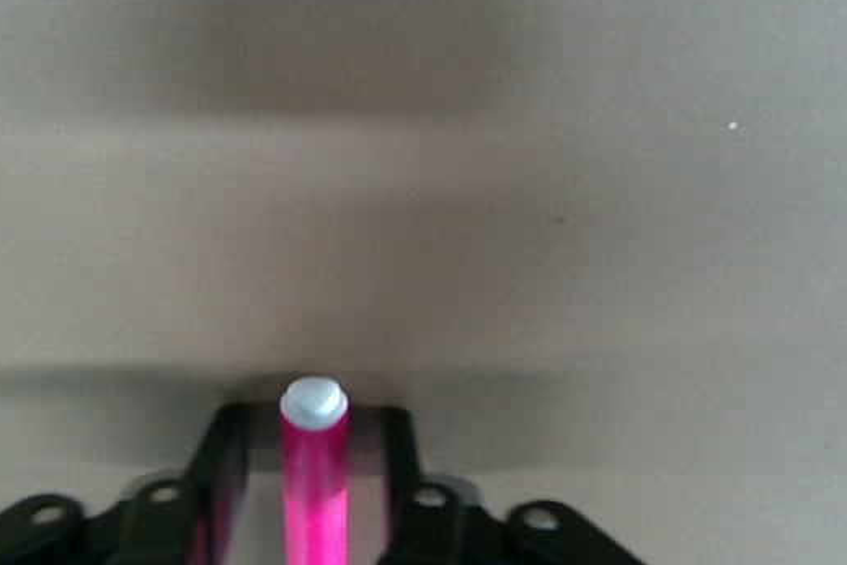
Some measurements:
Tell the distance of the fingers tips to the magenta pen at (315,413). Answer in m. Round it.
0.03

